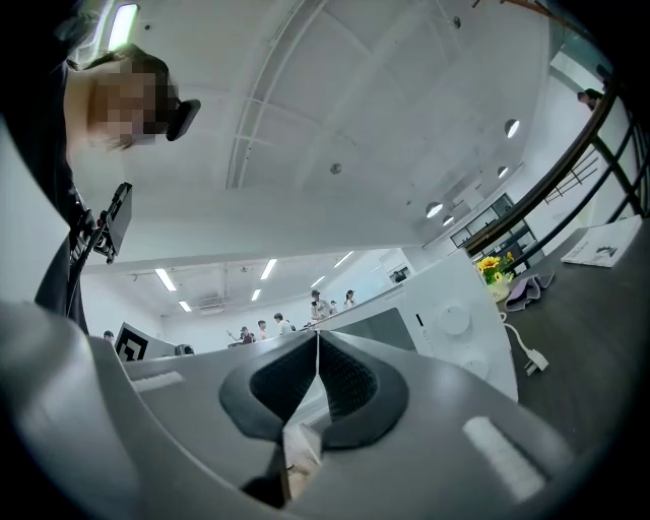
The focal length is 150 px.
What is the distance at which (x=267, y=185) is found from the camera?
2642 millimetres

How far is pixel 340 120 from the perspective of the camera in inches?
79.63

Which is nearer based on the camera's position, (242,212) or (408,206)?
(242,212)

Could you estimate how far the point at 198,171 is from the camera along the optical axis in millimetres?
1739

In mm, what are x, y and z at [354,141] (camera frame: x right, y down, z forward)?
(623, -2110, 2402)

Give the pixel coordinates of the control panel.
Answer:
(458, 330)

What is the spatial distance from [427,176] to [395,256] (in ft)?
9.12

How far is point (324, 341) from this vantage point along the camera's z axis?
9.4 centimetres

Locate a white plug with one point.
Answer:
(538, 360)

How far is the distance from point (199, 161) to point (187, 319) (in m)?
5.60

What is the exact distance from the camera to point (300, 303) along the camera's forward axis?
6.40m

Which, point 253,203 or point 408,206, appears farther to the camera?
point 408,206

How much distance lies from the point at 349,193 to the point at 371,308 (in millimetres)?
3563

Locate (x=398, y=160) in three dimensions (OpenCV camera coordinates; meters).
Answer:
(1.764, -2.182, 2.953)

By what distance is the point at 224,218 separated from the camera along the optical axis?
198.7cm

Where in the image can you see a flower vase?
(493, 267)

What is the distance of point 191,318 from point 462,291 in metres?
6.99

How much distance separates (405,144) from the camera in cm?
262.8

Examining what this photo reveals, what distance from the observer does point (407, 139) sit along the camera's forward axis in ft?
8.32

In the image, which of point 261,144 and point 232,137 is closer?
point 232,137
